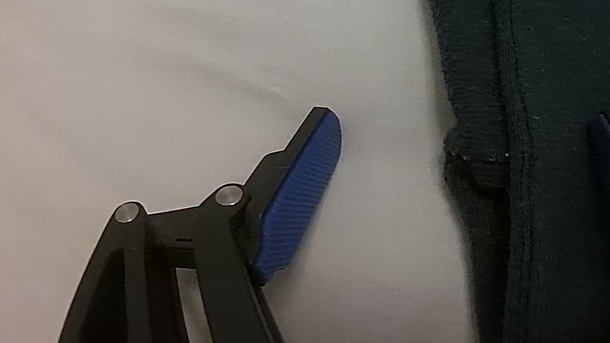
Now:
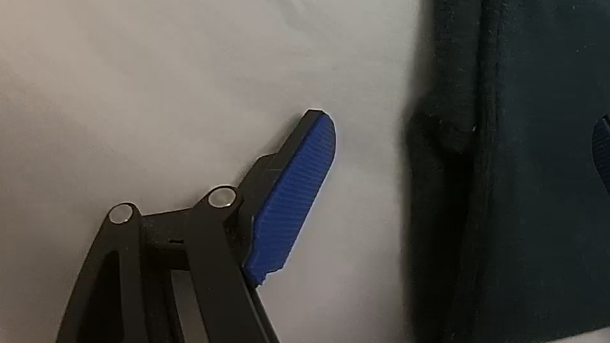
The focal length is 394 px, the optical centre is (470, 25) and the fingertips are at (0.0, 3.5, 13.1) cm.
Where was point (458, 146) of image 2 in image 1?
[492, 181]
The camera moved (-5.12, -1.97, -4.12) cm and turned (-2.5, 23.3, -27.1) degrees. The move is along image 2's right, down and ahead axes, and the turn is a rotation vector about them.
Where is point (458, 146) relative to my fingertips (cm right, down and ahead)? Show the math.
Same point in image 1: (492, 181)
Lens distortion: small
With the camera's turn undone = (492, 181) rotated by (2.5, -23.3, 27.1) degrees = (254, 129)
Disparity in x = 254 − 458 = -204 px
Pixels from centre = 254 − 470 = -216 px
Depth = (focal length × move right − pixels from centre × move ahead) / disparity = (394 × (-5.12) − (-216) × (-4.12)) / (-204) = (-2017.28 − 889.92) / (-204) = -2907.2 / (-204) = 14.3 cm
Right of the camera ≈ -0.4 cm
Down from the camera ≈ 4.6 cm
From the fingertips = (right, down, depth) − fingertips = (-0.4, 4.6, 14.3) − (0.0, 3.5, 13.1) = (-0.4, 1.1, 1.2) cm
Is that point where the fingertips would close? maybe
